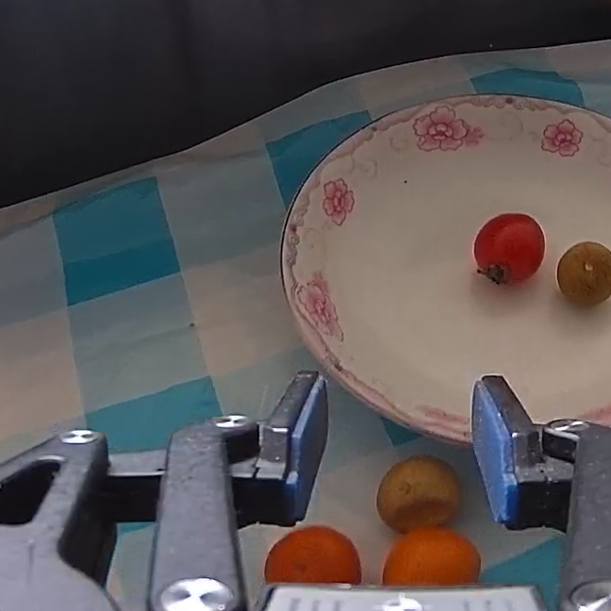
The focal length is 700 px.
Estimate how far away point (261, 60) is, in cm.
32.8
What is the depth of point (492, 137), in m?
0.337
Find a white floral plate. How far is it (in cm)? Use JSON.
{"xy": [391, 302], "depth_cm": 28.5}
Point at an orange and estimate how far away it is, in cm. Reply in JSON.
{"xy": [312, 553], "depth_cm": 20.1}
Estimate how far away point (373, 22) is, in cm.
33.8
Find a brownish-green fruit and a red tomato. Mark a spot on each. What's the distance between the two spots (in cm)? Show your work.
Brownish-green fruit: at (585, 272), depth ≈ 27.0 cm
Red tomato: at (512, 241), depth ≈ 28.0 cm
Difference in the image plane ≈ 3.0 cm
Depth difference = 28.0 − 27.0 = 1.0 cm
Distance = √(difference in the image plane² + depth difference²) = √(3.0² + 1.0²) = 3.2 cm
